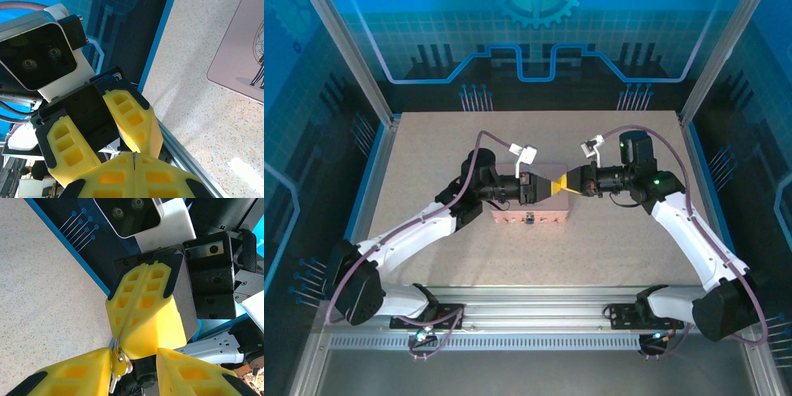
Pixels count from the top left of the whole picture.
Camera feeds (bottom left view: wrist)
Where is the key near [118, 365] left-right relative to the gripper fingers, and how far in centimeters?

Left by 0.8 centimeters

